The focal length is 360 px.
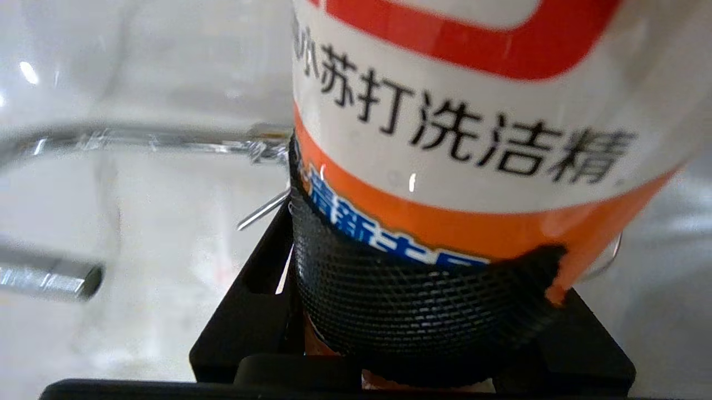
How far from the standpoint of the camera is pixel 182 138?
41.3 cm

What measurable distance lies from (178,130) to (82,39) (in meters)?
0.12

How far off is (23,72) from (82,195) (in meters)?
0.14

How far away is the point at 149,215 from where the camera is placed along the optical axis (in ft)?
1.50

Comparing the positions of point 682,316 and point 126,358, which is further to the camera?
point 126,358

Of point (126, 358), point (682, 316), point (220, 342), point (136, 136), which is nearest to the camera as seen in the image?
point (220, 342)

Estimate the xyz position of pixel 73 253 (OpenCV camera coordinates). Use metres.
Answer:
(-0.356, 0.061, 0.446)

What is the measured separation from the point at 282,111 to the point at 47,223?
0.30 metres

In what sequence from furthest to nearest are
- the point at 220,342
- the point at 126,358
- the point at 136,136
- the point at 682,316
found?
the point at 126,358 > the point at 136,136 > the point at 682,316 > the point at 220,342

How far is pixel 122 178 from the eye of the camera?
42.1 cm

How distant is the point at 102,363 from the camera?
550 mm

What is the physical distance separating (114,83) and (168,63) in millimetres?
58

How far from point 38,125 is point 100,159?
6.1cm

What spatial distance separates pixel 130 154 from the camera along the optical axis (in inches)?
16.11

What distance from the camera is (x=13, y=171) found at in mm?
377

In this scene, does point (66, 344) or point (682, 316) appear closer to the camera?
point (682, 316)

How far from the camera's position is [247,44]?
38.9cm

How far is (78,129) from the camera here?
37.8 centimetres

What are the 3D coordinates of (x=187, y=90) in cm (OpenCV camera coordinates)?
(-18.6, -12.6, 39.3)

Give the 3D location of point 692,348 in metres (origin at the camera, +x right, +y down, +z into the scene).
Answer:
(0.282, 0.121, 0.301)

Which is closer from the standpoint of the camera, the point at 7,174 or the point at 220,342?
the point at 220,342

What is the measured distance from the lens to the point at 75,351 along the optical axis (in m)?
0.52

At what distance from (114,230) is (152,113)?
165 millimetres
